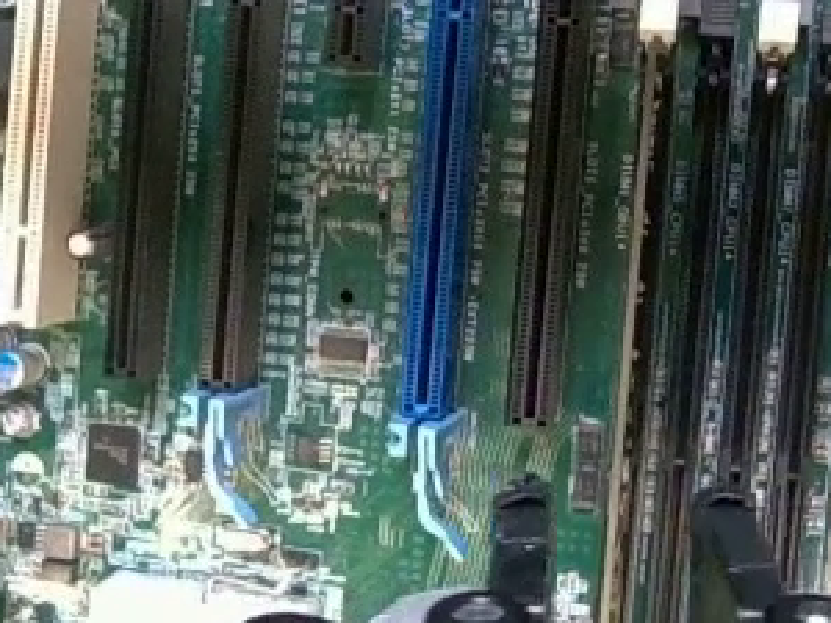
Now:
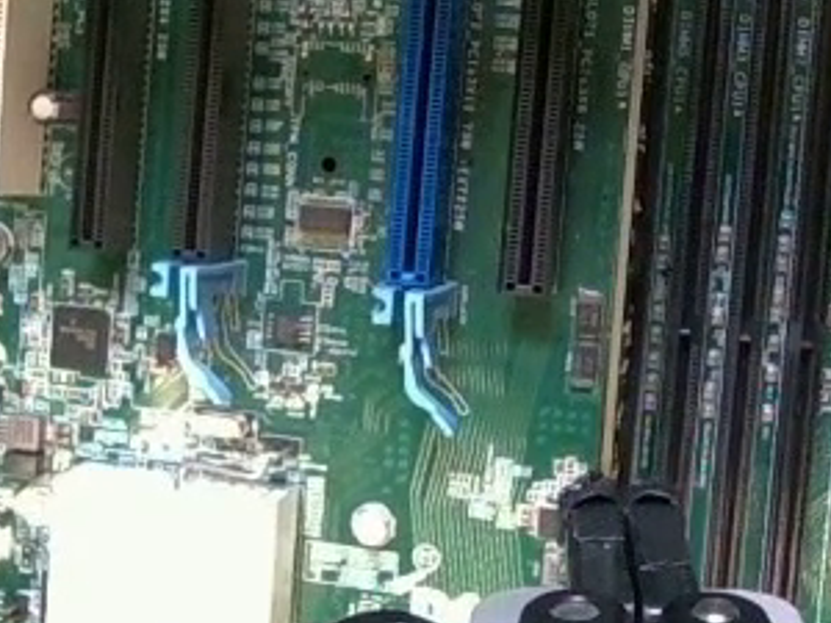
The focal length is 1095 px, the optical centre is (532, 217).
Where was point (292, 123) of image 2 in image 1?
[311, 257]
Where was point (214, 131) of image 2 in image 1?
[239, 270]
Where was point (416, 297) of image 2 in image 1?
[429, 432]
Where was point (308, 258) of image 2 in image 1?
[327, 384]
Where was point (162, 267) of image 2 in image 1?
[191, 398]
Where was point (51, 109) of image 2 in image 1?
[87, 247]
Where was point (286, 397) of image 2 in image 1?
[307, 512]
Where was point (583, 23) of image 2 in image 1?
[584, 169]
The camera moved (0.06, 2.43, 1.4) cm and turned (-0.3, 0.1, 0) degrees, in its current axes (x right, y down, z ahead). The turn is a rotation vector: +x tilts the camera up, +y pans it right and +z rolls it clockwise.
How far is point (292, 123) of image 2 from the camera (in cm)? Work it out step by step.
Match in image 1: (311, 257)
Lens distortion: small
With the camera's turn undone = (311, 257) rotated by (0.3, -0.1, 0) degrees = (309, 251)
Disparity in y = 251 - 123 = 128 px
Pixels from centre = 251 - 217 = 34 px
Depth = (focal length * move down - pixels from centre * move ahead) / disparity = (1095 * 2.43 - 34 * 1.4) / 128 = (2660.85 - 47.6) / 128 = 2613.25 / 128 = 20.4 cm
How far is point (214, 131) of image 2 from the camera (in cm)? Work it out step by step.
Match in image 1: (239, 270)
Lens distortion: small
With the camera's turn undone = (239, 270) rotated by (0.3, -0.1, 0) degrees = (237, 264)
Disparity in y = 264 - 131 = 133 px
Pixels from centre = 264 - 217 = 47 px
Depth = (focal length * move down - pixels from centre * move ahead) / disparity = (1095 * 2.43 - 47 * 1.4) / 133 = (2660.85 - 65.8) / 133 = 2595.05 / 133 = 19.5 cm
